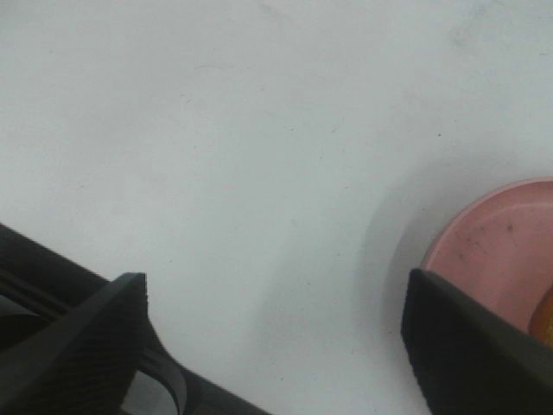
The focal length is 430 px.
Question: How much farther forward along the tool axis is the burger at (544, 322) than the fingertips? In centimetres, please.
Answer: Around 12.2 cm.

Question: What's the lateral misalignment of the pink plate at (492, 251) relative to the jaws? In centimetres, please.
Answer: Right 15.1 cm.

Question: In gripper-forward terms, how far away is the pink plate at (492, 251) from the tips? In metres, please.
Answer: Around 0.158 m.

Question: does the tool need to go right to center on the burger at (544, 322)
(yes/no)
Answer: Yes.

